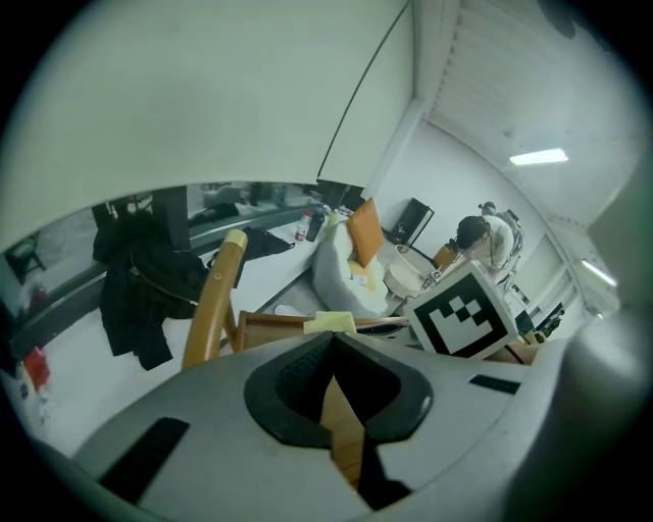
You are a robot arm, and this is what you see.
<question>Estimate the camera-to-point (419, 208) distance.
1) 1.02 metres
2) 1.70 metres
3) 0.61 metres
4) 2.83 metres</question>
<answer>4</answer>
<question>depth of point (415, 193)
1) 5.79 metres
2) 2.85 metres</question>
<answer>2</answer>
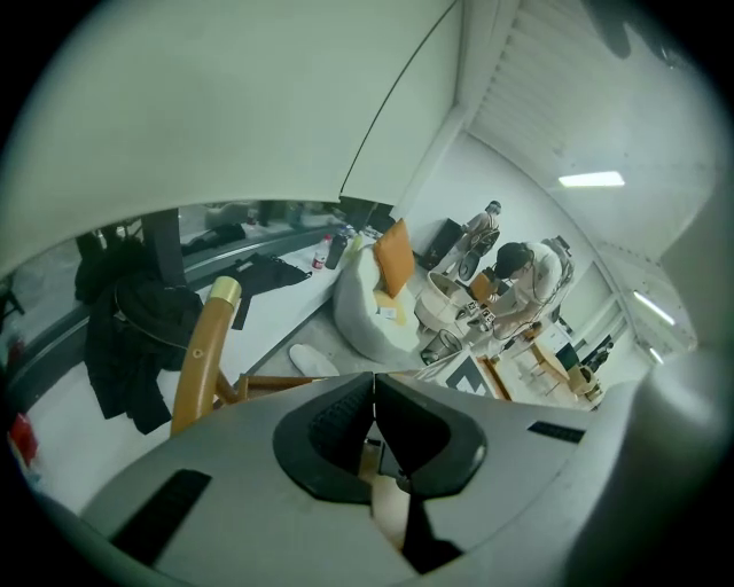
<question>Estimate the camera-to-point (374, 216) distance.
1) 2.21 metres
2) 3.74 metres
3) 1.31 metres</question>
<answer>1</answer>
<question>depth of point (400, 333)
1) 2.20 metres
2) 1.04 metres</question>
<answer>2</answer>
